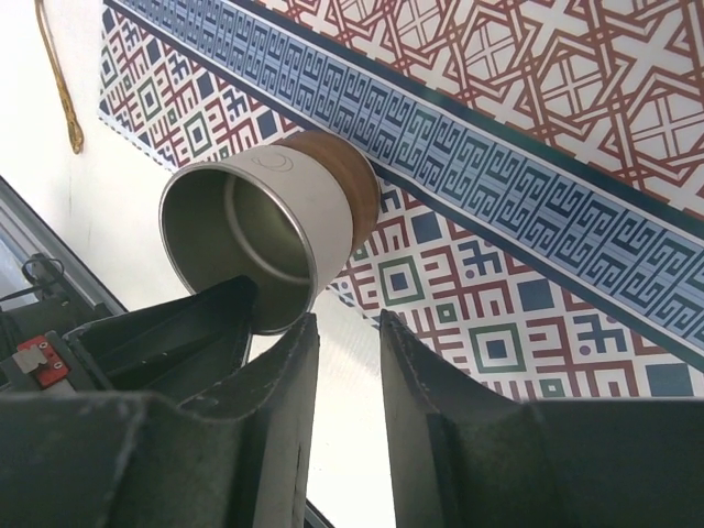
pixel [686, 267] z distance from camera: 16.4 centimeters
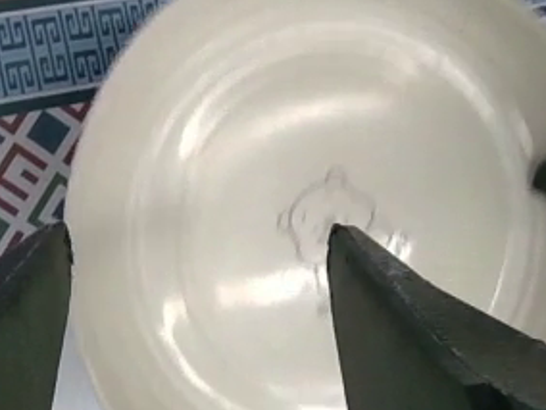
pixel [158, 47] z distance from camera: 22.7 centimeters
